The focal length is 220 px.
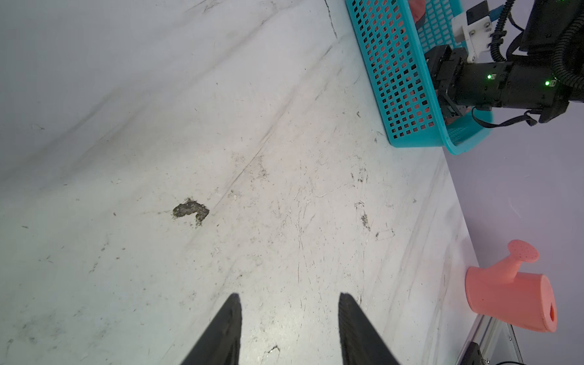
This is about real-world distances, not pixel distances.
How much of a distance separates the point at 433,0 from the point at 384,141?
331 mm

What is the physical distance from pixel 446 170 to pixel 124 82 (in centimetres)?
62.3

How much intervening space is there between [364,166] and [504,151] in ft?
1.31

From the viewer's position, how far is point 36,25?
175mm

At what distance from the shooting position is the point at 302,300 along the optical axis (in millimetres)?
266

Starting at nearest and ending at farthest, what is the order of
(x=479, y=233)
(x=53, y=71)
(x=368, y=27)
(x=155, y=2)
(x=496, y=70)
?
(x=53, y=71) → (x=155, y=2) → (x=496, y=70) → (x=368, y=27) → (x=479, y=233)

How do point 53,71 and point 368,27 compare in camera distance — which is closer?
point 53,71

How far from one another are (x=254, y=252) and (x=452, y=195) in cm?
51.2

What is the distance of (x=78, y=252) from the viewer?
17.0cm

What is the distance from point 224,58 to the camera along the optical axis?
0.26 m

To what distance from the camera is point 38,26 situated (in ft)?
0.58

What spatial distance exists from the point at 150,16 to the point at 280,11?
0.566 ft

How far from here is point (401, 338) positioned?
353 millimetres

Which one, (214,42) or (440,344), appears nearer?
(214,42)

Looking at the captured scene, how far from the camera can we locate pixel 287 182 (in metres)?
0.28

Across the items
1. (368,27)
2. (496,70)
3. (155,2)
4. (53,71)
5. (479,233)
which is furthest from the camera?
(479,233)

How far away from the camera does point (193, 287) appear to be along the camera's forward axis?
20.8 cm

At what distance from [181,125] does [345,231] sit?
246mm

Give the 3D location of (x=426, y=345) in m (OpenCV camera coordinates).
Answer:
(0.238, 0.269, 0.386)

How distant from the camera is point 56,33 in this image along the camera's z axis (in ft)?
0.59

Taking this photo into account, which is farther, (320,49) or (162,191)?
(320,49)

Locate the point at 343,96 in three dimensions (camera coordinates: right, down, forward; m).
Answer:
(0.085, -0.134, 0.364)

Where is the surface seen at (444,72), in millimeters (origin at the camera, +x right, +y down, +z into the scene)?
(230, -155, 327)
